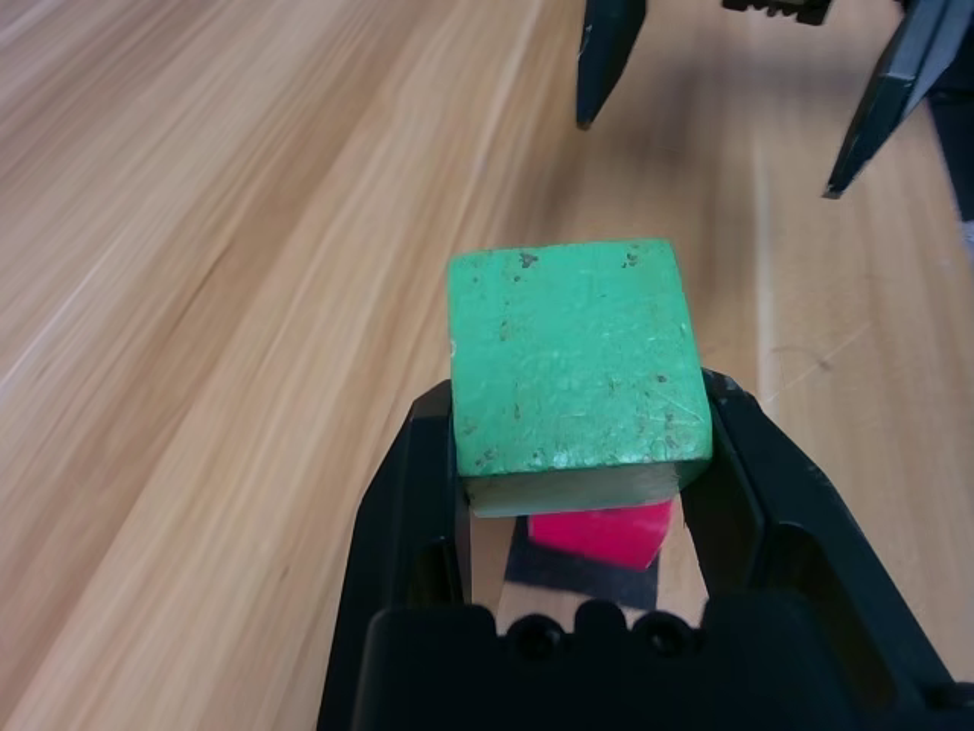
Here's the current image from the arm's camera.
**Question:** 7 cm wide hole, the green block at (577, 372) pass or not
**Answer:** yep

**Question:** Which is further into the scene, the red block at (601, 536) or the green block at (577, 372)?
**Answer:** the red block

